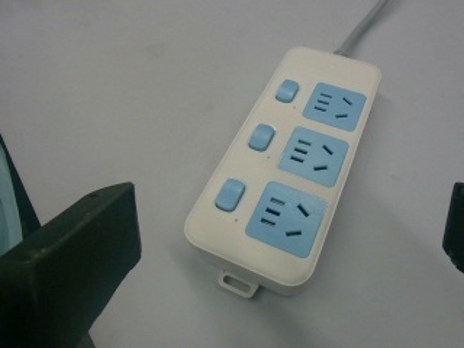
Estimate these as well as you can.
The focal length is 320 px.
How wide is the power strip, so I know how far to open the claw in mm? Roughly is fine. Reply in plain English.
=> Width-wise, the power strip comes in at 68 millimeters.
